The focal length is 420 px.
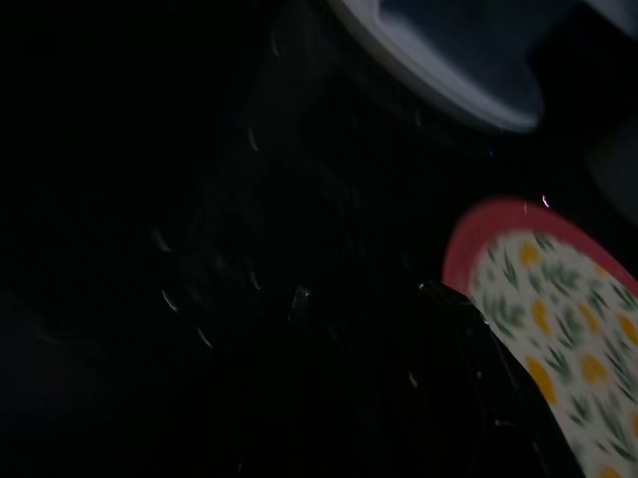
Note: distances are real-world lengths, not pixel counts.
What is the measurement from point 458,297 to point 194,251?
3.07 inches

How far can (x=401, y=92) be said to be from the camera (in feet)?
0.929

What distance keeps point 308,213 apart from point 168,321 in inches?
2.97

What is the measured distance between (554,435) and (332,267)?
103 millimetres

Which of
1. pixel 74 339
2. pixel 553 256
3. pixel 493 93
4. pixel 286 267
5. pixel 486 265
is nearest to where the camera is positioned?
pixel 74 339

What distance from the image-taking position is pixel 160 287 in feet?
0.383

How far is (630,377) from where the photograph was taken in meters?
0.205

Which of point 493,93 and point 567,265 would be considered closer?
point 567,265

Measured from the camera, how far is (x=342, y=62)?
261 mm

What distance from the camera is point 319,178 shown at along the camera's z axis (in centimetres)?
18.7

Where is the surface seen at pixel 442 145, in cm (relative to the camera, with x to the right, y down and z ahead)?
(8.2, -6.2, 27.5)

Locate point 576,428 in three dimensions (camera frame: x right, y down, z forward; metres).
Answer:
(0.105, 0.077, 0.167)

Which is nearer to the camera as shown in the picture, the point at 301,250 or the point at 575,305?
the point at 301,250

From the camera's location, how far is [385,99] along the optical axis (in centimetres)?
26.6

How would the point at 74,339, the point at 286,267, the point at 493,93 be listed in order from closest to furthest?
the point at 74,339, the point at 286,267, the point at 493,93

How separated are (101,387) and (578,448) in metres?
0.173

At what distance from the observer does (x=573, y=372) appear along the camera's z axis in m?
0.184

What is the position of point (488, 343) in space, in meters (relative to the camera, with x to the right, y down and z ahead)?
(0.031, 0.020, 0.077)

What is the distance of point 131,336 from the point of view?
0.107m

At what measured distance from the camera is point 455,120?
308 mm

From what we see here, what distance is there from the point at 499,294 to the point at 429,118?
0.147 metres

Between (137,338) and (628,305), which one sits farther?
(628,305)

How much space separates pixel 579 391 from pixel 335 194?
13.8cm
